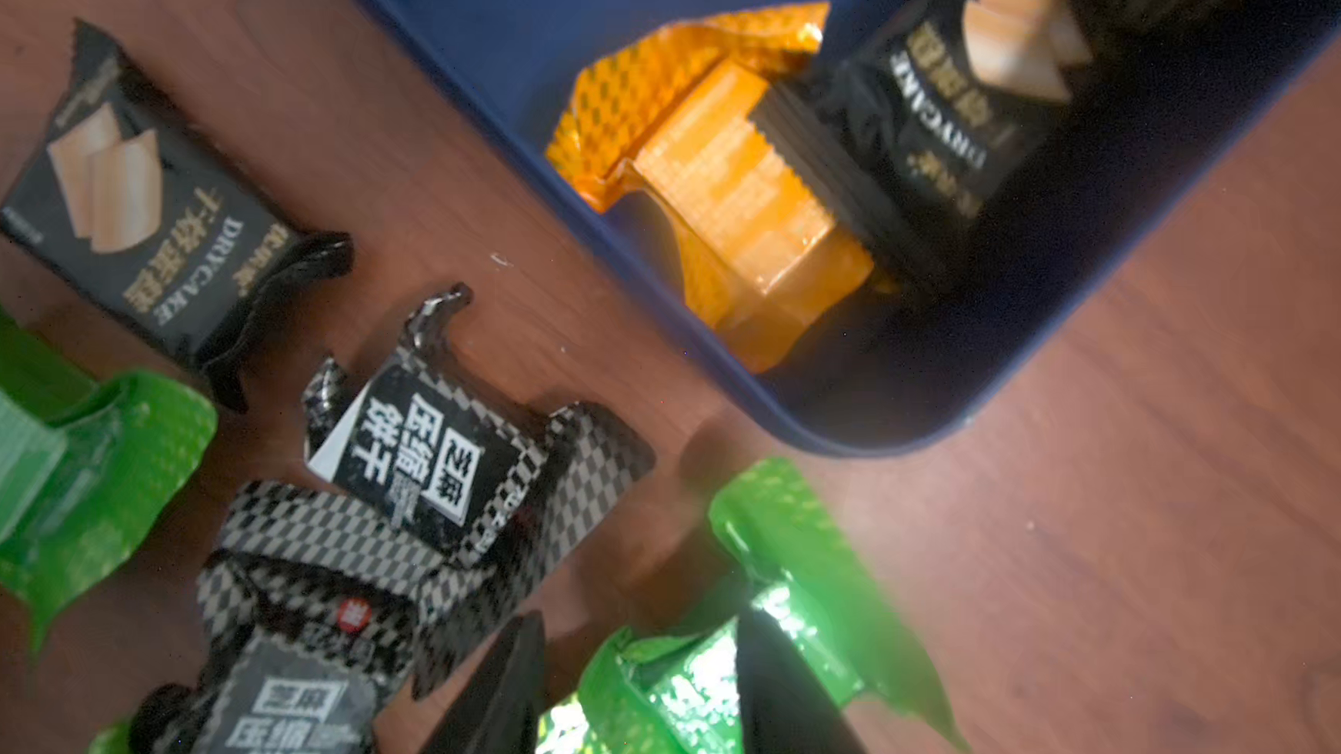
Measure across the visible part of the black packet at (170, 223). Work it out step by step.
Actual size ≈ 7.5 cm
Edges: (46, 126), (282, 311)
Size in the image = √((282 − 46)² + (311 − 126)²) = 300 px
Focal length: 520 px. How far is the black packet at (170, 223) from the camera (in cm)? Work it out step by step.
Distance = focal length × actual size / size in the image = 520 × 7.5 / 300 = 13.0 cm
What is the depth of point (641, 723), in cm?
11.9
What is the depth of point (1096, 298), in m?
0.14
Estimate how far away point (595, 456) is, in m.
0.12
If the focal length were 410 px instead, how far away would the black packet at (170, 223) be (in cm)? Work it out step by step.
Distance = focal length × actual size / size in the image = 410 × 7.5 / 300 = 10.2 cm
